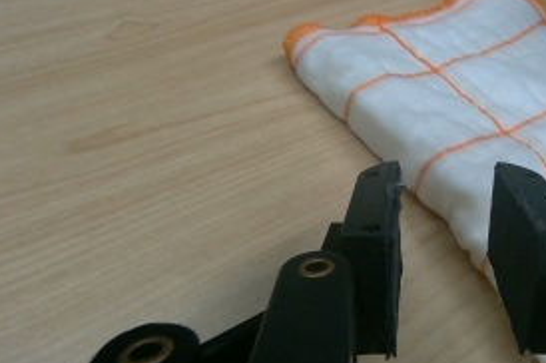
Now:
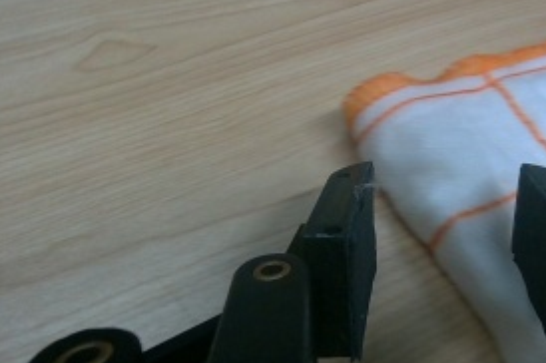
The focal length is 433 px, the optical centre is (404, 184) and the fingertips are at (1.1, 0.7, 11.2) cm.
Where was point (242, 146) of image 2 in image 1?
[220, 77]
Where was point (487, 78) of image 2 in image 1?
[381, 27]
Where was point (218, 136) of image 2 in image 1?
[204, 72]
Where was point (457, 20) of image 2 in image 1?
[366, 0]
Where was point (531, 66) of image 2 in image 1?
[414, 22]
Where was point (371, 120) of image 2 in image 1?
[300, 49]
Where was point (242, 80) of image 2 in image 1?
[217, 41]
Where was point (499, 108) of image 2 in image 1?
[387, 42]
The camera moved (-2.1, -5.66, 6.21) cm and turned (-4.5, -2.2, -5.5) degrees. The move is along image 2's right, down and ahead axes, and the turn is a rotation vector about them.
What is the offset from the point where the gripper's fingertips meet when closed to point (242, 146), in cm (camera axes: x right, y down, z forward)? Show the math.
Same point in image 1: (220, 77)
Lens distortion: small
With the camera's turn undone = (220, 77) rotated by (4.5, 2.2, 5.5) degrees = (248, 25)
Disparity in y = 25 - 146 = -121 px
Pixels from centre = 25 - 184 = -159 px
Depth = (focal length × move down - pixels from centre × move ahead) / disparity = (433 × (-5.66) - (-159) × 6.21) / (-121) = (-2450.78 - (-987.39)) / (-121) = -1463.39 / (-121) = 12.1 cm
Right of the camera = (x - centre x) × depth / focal length = (242 - 404) × 12.1 / 433 = -4.5 cm
Down from the camera = (y - centre y) × depth / focal length = (146 - 184) × 12.1 / 433 = -1.1 cm
Offset = (right, down, depth) - fingertips = (-4.5, -1.1, 12.1) - (1.1, 0.7, 11.2) = (-5.6, -1.8, 0.9) cm
Between the fingers? no
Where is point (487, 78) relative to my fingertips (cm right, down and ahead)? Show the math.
Same point in image 1: (381, 27)
Lens distortion: small
With the camera's turn undone = (381, 27) rotated by (4.5, 2.2, 5.5) degrees = (414, -13)
Disparity in y = -13 - 78 = -91 px
Pixels from centre = -13 - 184 = -197 px
Depth = (focal length × move down - pixels from centre × move ahead) / disparity = (433 × (-5.66) - (-197) × 6.21) / (-91) = (-2450.78 - (-1223.37)) / (-91) = -1227.41 / (-91) = 13.5 cm
Right of the camera = (x - centre x) × depth / focal length = (487 - 404) × 13.5 / 433 = 2.6 cm
Down from the camera = (y - centre y) × depth / focal length = (78 - 184) × 13.5 / 433 = -3.3 cm
Offset = (right, down, depth) - fingertips = (2.6, -3.3, 13.5) - (1.1, 0.7, 11.2) = (1.5, -4.0, 2.3) cm
Between the fingers? no
